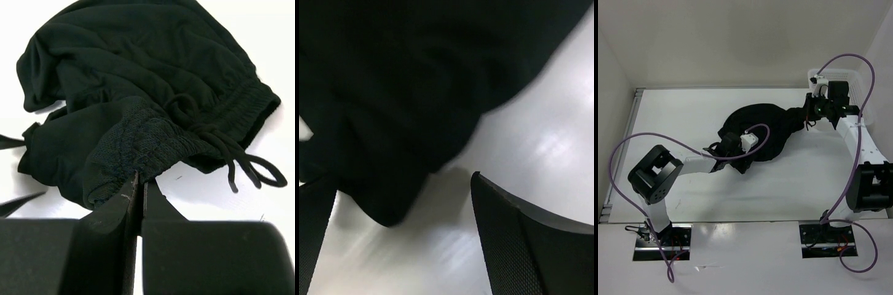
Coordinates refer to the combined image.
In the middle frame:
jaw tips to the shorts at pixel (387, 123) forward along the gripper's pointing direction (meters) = 0.020
